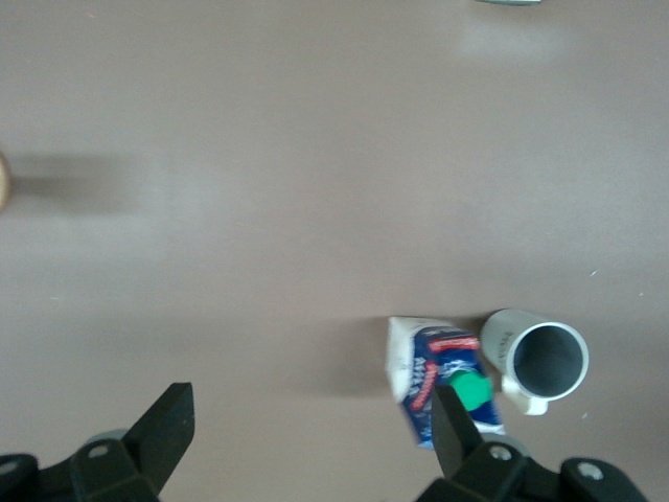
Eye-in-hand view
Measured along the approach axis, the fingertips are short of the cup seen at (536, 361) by 32.1 centimetres.
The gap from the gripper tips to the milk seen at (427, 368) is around 22.7 centimetres.
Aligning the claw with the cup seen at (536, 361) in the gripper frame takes 25.3 centimetres to the right and 9.6 centimetres down.
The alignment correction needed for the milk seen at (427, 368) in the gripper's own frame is 9.1 centimetres to the right and 5.9 centimetres down.
